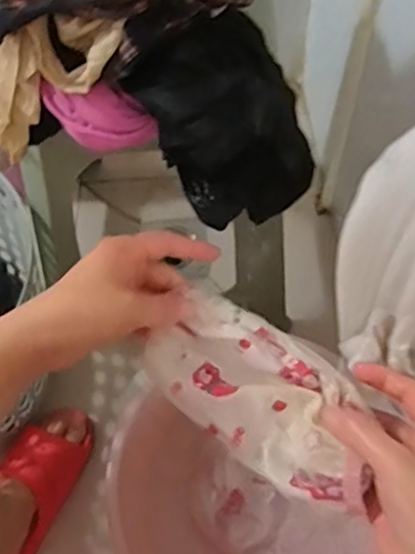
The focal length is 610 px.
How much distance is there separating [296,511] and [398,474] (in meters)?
0.568

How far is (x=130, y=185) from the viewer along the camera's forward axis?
1203 millimetres

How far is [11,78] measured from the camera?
0.519 meters

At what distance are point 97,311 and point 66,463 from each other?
0.552 meters

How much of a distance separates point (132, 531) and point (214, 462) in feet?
0.458

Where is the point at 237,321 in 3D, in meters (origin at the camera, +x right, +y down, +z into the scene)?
(0.021, 0.031, 0.459)

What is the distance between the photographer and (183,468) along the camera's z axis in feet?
2.944

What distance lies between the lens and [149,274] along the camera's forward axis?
455mm

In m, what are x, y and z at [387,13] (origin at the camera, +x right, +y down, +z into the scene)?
(0.221, -0.322, 0.726)

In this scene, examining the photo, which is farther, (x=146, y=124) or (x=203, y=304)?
(x=146, y=124)

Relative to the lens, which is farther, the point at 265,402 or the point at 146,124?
the point at 146,124

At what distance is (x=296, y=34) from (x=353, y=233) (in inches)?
36.02

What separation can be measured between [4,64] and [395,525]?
451 millimetres

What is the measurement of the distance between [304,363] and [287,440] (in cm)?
5.3

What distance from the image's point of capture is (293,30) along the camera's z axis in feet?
3.873

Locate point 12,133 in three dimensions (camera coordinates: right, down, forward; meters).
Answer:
(-0.179, -0.132, 0.545)

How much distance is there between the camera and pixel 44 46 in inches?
18.77

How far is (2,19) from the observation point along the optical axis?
0.455 m

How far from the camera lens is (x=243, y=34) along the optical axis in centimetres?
45.7

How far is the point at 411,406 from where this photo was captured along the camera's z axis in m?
0.432
